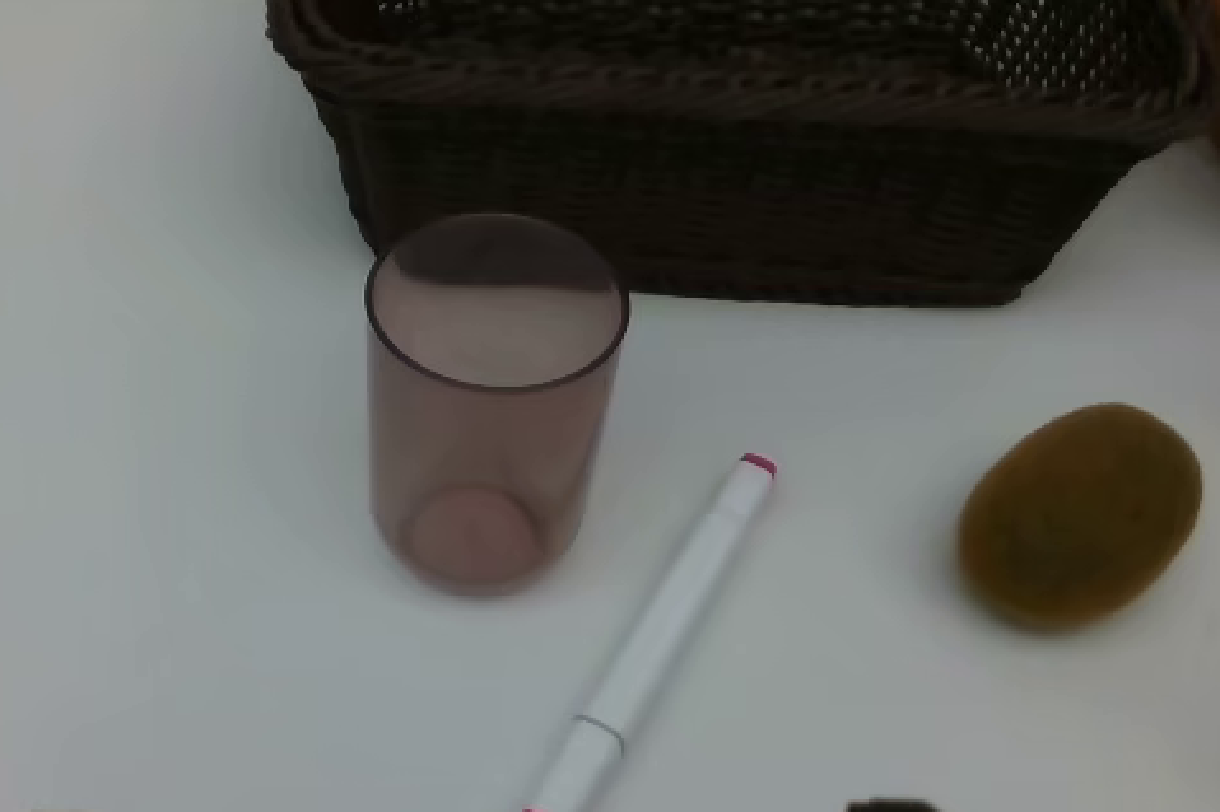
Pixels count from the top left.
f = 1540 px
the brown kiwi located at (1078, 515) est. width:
7.6 cm
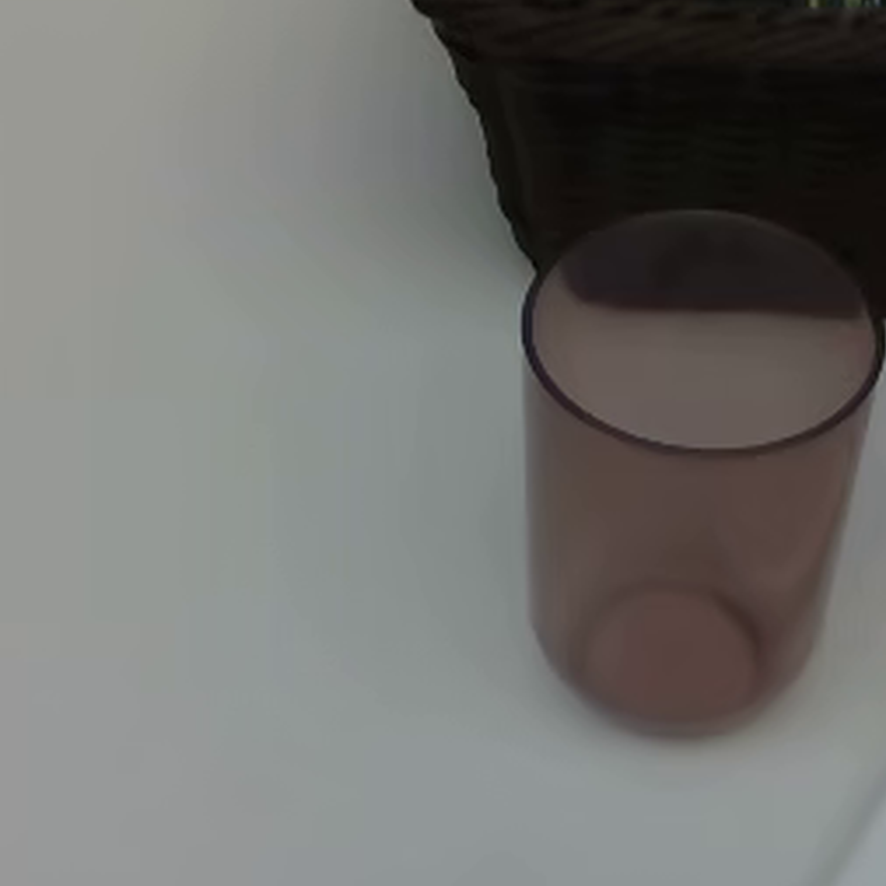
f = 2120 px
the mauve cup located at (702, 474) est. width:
6.4 cm
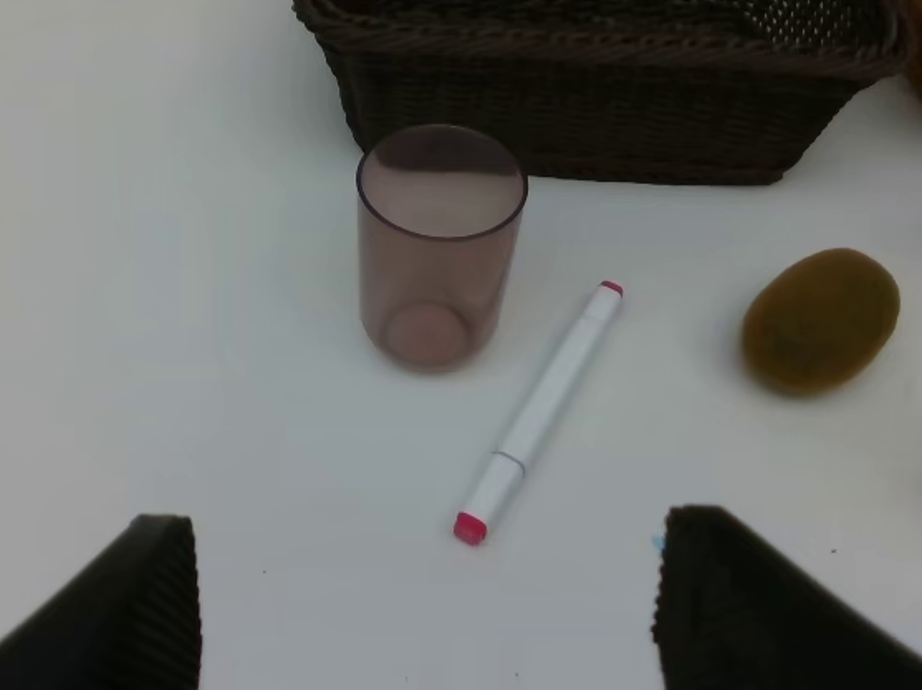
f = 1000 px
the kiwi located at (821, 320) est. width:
7.6 cm
